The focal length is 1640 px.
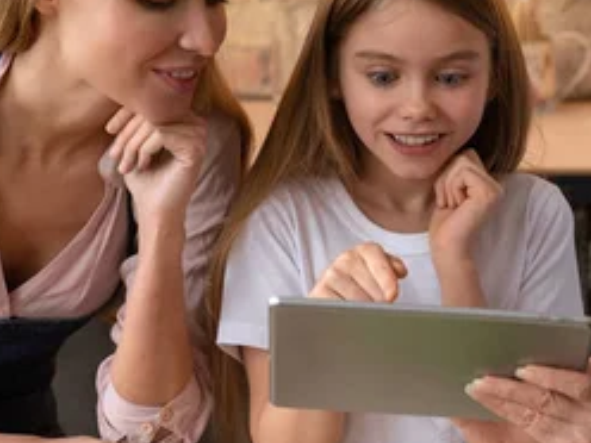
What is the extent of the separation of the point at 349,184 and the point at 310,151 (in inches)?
2.7

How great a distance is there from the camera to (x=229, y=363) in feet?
6.96

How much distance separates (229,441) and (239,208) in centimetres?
37

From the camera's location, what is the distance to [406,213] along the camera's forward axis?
2.10 m

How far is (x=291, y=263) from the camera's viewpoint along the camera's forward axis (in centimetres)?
204

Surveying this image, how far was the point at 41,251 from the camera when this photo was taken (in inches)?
82.6

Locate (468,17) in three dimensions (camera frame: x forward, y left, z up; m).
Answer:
(2.00, -0.21, 0.25)

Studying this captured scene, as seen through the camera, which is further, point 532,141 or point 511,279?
point 532,141

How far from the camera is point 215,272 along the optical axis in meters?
2.05

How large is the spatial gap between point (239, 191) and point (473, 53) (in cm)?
36

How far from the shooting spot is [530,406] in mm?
1496

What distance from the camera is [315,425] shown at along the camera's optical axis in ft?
6.10

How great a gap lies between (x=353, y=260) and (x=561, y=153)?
1.41 metres

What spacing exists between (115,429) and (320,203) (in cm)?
39

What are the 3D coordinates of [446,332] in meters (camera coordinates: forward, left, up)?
(1.44, -0.13, -0.10)

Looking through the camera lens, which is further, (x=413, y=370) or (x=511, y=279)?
(x=511, y=279)

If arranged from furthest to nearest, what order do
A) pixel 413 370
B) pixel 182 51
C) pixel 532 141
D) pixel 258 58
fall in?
pixel 258 58, pixel 532 141, pixel 182 51, pixel 413 370

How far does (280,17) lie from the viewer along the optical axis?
3713 mm

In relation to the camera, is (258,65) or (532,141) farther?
(258,65)

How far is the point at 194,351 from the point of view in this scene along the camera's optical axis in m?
2.06

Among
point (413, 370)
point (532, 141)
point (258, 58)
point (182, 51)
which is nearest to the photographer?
point (413, 370)

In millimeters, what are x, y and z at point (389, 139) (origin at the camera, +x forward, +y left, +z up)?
(1993, -114, 100)

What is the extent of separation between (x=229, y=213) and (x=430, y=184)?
259mm
